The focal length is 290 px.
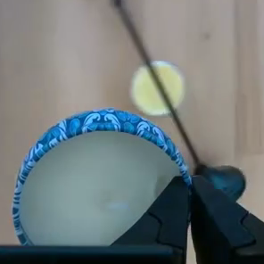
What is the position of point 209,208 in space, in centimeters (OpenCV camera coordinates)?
(2.1, 2.0, 7.5)

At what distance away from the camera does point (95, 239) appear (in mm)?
108

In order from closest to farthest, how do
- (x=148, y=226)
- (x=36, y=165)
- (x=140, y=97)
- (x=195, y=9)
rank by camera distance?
(x=148, y=226) → (x=36, y=165) → (x=140, y=97) → (x=195, y=9)

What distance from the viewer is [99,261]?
0.115 feet

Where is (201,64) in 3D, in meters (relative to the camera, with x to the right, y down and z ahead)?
(0.073, -0.070, 0.297)

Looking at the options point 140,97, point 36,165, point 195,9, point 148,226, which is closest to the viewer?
point 148,226

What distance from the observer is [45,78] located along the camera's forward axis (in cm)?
29.8

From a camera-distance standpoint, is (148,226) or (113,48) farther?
(113,48)

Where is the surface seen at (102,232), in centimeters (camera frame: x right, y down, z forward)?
(-1.0, 3.7, 10.8)

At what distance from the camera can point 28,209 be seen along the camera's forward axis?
0.103 metres

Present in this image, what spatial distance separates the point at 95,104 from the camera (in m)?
0.301

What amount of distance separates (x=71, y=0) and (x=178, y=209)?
27.2 centimetres

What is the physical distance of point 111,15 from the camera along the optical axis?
29.2 cm

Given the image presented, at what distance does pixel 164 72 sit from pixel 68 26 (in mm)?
109

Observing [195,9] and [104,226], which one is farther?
[195,9]

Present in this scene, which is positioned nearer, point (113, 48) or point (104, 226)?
point (104, 226)

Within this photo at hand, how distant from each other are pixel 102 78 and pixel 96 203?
0.210 meters

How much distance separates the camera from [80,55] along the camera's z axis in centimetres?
29.6

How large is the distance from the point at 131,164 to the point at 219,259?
4.6cm

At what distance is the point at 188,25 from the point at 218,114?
0.097m

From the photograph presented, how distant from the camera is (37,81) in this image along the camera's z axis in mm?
299

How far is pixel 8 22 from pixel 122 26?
0.110m

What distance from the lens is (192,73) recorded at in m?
0.298
